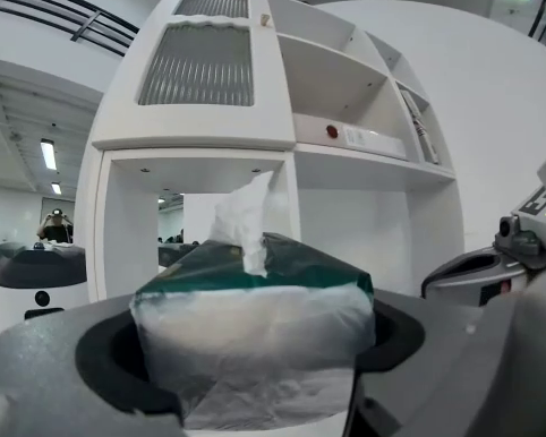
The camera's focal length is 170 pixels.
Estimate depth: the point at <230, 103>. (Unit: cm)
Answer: About 21.3 centimeters
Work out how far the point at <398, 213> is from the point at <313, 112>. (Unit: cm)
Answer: About 58.7 centimeters
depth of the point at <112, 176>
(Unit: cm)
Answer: About 17.3 centimeters
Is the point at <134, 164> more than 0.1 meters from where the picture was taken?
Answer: Yes
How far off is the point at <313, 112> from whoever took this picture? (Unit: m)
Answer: About 0.580 meters
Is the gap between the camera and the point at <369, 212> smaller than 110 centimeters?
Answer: Yes
